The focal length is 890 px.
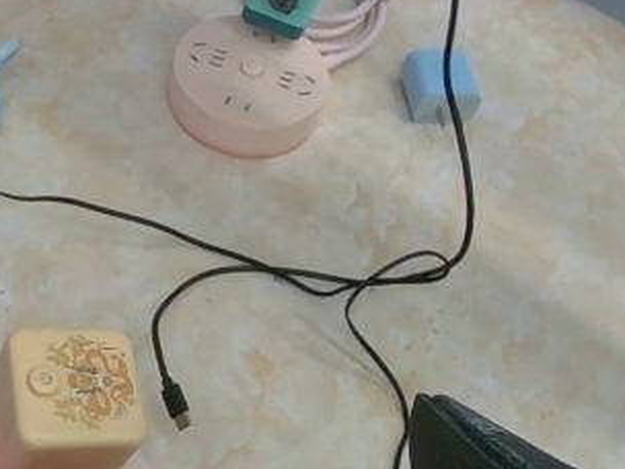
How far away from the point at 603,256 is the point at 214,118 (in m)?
0.258

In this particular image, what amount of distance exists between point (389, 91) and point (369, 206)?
0.345 ft

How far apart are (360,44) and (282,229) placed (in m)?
0.173

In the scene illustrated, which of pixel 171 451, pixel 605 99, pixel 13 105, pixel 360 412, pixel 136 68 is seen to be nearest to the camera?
pixel 171 451

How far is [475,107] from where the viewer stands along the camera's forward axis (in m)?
0.624

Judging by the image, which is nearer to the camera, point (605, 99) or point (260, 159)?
point (260, 159)

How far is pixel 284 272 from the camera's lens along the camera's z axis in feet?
1.722

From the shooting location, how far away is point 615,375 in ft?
1.779

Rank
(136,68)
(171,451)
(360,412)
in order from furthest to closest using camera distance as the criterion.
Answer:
1. (136,68)
2. (360,412)
3. (171,451)

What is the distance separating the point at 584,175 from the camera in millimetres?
634

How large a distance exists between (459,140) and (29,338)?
355mm

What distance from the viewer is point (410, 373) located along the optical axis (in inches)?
20.05

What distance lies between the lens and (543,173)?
0.627m

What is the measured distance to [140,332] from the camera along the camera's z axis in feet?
1.580

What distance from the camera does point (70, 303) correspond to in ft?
1.578

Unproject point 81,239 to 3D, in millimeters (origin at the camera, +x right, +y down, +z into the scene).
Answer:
(-136, 3, 508)

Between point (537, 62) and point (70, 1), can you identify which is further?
point (537, 62)

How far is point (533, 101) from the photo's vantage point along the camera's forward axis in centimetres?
66.6

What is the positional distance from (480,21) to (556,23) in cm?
6.1

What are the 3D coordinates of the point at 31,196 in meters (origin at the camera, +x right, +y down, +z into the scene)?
(-0.169, -0.023, 0.516)

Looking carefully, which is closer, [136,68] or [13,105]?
[13,105]

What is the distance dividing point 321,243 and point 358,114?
0.377 feet

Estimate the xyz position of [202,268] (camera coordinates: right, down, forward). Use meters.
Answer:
(-0.066, 0.020, 0.517)
